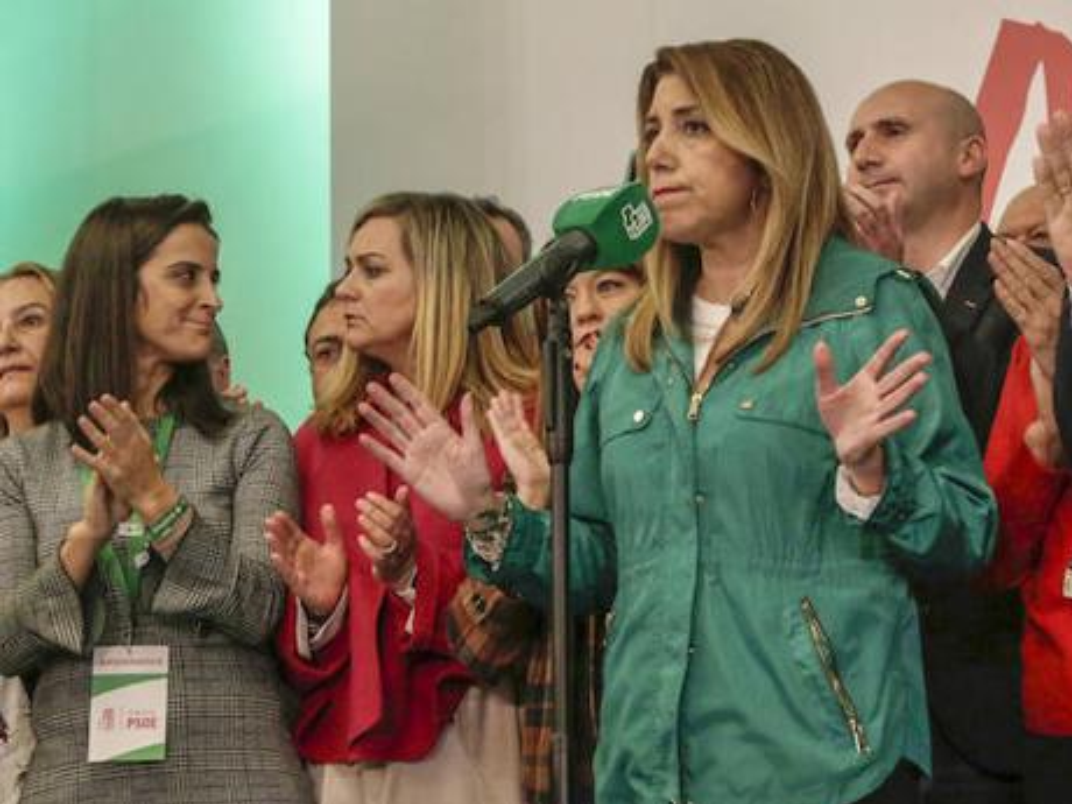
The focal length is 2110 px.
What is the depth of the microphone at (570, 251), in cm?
265.4
